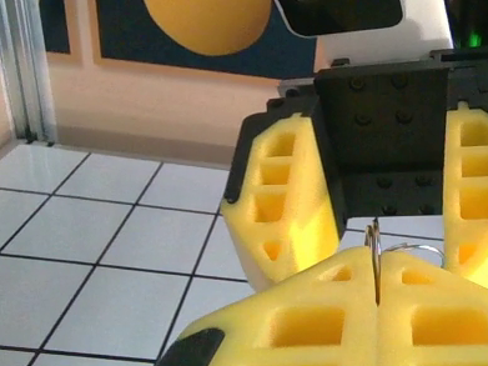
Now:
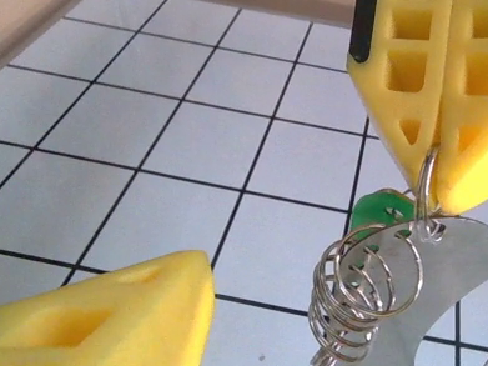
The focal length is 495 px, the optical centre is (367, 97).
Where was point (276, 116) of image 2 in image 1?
[196, 273]
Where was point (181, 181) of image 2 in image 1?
[90, 358]
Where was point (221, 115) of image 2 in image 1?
[138, 277]
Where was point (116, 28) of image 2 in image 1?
[29, 191]
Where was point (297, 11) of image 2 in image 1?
[221, 161]
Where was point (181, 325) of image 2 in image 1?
on the gripper
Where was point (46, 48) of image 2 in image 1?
out of view
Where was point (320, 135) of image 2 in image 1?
[242, 289]
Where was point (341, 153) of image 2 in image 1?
hidden
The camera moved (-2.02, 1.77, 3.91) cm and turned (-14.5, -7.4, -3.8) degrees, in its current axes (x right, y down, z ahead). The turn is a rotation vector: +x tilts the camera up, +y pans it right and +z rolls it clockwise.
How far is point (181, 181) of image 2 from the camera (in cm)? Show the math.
In image 1: (90, 358)
Lens distortion: small
With the camera's turn undone = (90, 358) rotated by (14.5, 7.4, 3.8) degrees = (178, 190)
Disparity in y = 190 - 181 = 9 px, too small to triangulate
Estimated depth ≈ 45.2 cm
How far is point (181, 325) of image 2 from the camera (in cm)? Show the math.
In image 1: it moves with the camera, so can't triangulate
Estimated depth ≈ 8.0 cm
